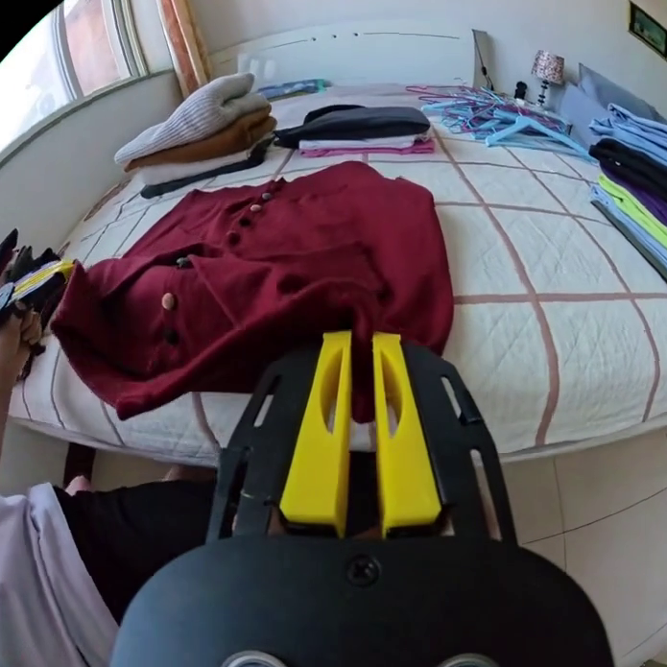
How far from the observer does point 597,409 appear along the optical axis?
187 mm

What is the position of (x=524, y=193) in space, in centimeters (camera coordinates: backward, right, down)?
(-35.8, 31.6, -25.6)

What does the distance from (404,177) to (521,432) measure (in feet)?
1.384

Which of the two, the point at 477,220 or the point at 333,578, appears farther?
the point at 477,220

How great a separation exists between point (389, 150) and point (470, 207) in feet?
0.839

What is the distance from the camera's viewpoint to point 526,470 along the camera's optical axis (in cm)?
57.1

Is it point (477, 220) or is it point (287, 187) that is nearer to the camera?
point (477, 220)

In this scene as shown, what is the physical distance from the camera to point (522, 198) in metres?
0.348

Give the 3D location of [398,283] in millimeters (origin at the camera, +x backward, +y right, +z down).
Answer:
(-251, 62, -49)

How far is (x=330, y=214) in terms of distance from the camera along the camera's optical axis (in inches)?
13.18

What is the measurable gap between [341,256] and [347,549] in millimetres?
269

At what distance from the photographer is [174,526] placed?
0.655ft

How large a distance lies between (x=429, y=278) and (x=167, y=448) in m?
0.356

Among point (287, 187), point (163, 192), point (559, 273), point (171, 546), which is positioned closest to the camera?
point (171, 546)

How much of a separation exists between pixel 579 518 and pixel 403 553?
0.936m

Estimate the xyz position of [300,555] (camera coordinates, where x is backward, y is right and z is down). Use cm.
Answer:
(-4.2, -0.8, 4.4)

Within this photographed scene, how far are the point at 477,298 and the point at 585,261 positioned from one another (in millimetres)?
201

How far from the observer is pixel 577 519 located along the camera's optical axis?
0.439 meters

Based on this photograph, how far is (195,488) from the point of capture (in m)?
0.228

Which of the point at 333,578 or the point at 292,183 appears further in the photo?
the point at 292,183

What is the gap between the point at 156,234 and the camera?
411mm

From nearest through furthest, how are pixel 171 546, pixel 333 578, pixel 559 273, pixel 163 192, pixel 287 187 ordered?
pixel 333 578, pixel 171 546, pixel 559 273, pixel 287 187, pixel 163 192

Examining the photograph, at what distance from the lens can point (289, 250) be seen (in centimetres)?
29.9
